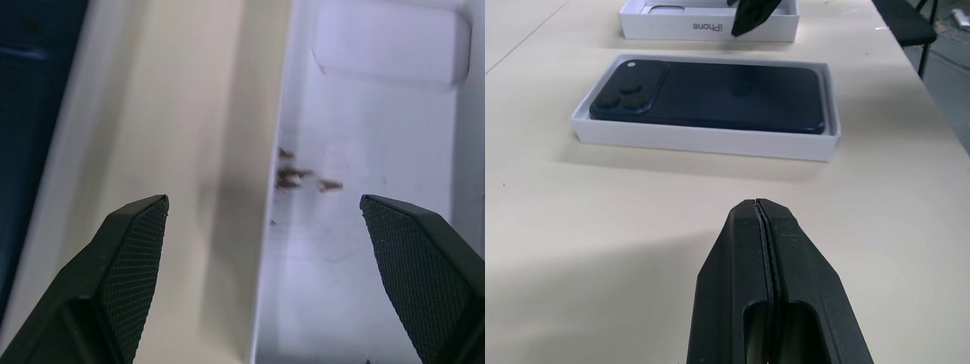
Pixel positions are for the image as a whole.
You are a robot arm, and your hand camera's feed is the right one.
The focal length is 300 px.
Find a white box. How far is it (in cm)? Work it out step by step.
Location: (713, 140)
Edge pixels: (587, 94), (837, 113)
Apparent span = √((837 - 587)² + (113 - 94)²) = 251 px
Actual span ≈ 16.4 cm
Depth = focal length · actual span / apparent span = 300 · 16.4 / 251 = 19.6 cm
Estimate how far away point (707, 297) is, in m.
0.065
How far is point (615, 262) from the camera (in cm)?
13.9
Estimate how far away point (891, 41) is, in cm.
30.1
